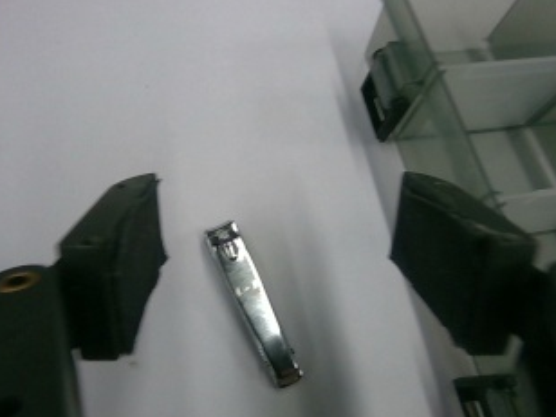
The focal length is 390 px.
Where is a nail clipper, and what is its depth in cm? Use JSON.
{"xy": [253, 302], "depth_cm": 12.8}
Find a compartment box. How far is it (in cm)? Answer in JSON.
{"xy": [518, 109], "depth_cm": 15.7}
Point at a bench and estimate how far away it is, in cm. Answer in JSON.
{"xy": [230, 109], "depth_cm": 16.7}
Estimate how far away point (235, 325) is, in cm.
13.1
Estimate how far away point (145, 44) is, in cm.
17.9
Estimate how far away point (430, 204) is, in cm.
8.6
